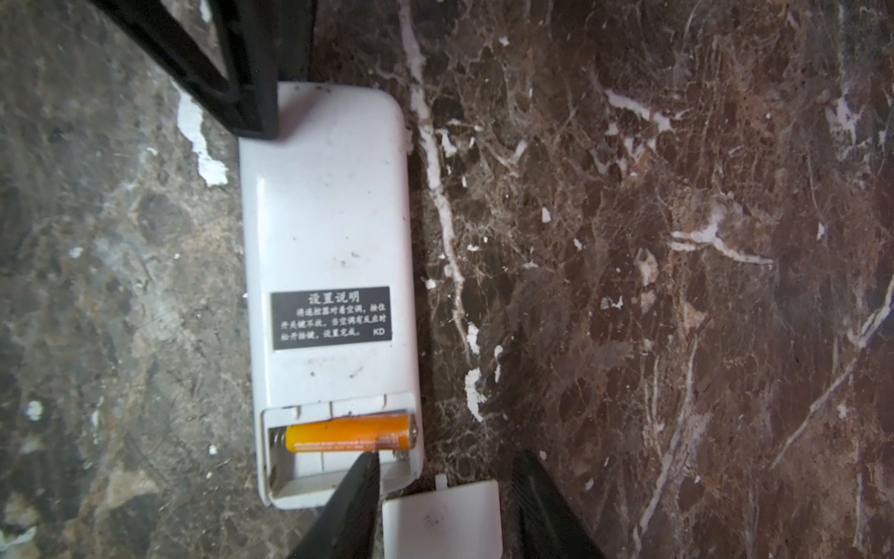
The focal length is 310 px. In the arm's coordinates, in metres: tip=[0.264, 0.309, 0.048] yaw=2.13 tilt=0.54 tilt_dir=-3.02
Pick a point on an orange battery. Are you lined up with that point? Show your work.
Orange battery: at (383, 432)
Where the gripper would land: (425, 438)
Error right in the image ≈ -0.015 m
Error up in the image ≈ 0.007 m
Image right, in the arm's axes = (cos(yaw), sin(yaw)) = (cos(2.13), sin(2.13)) = (-0.531, 0.848)
Image up, in the arm's axes = (-sin(yaw), cos(yaw)) = (-0.848, -0.531)
Move = error right × image right + error up × image up = -0.015 × (-0.531, 0.848) + 0.007 × (-0.848, -0.531) = (0.002, -0.016) m
New position = tip + move = (0.264, 0.309) + (0.002, -0.016) = (0.266, 0.293) m
Length of the move = √(0.002² + (-0.016)²) = 0.016 m
Lined up (within 0.02 m)? 0.016 < 0.02, so yes
